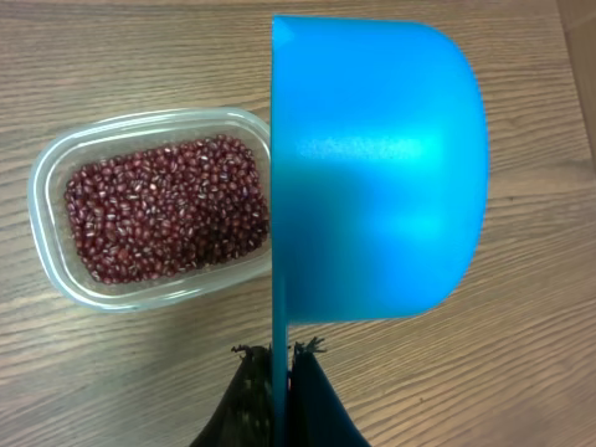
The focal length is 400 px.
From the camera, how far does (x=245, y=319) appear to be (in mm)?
334

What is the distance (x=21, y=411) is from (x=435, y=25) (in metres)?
0.503

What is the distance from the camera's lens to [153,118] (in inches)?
9.90

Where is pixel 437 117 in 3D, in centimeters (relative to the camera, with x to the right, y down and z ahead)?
(2.9, -2.2, 8.5)

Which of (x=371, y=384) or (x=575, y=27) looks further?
(x=575, y=27)

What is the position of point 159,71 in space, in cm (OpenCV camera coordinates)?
(-11.2, -12.3, 32.1)

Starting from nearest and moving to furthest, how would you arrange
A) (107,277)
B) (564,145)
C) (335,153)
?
(335,153) < (107,277) < (564,145)

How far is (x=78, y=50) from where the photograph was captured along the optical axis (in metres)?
0.301

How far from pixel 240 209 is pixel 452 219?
22.6 centimetres

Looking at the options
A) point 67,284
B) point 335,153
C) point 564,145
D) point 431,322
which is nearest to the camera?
point 335,153

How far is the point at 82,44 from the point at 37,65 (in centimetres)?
3.6

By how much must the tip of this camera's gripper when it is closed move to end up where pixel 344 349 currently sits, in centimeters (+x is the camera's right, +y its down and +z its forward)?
(4.4, 8.0, 27.0)

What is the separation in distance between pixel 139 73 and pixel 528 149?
16.39 inches

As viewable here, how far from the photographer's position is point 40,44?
29.2cm

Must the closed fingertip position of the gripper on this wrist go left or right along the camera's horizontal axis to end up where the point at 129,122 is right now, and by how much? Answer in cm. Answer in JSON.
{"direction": "left", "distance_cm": 10.2}

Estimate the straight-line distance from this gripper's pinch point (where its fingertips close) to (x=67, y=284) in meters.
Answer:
0.185

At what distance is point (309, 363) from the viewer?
0.268 feet

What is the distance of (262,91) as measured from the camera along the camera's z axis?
1.153 feet

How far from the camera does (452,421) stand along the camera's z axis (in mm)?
402

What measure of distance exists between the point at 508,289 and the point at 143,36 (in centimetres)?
43.2

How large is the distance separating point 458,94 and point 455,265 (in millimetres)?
37

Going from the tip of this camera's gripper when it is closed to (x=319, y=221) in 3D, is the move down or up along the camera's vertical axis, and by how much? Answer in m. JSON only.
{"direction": "up", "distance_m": 0.035}

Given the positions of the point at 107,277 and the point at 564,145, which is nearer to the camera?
the point at 107,277

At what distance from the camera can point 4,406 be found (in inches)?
10.72

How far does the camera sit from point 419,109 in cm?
8.5

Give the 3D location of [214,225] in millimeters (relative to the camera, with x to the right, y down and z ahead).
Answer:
(-61, 1, 294)

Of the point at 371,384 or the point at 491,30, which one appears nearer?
the point at 371,384
